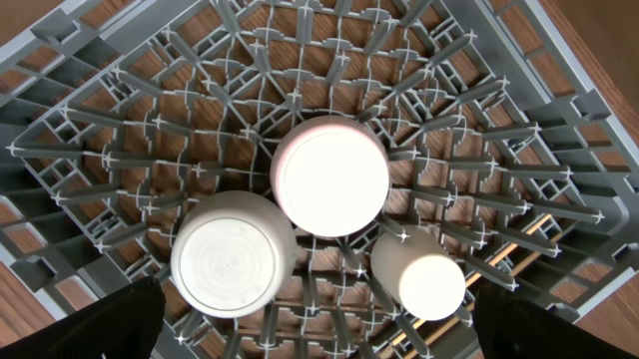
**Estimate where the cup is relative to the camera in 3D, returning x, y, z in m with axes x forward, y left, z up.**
(0.272, -0.083, -0.079)

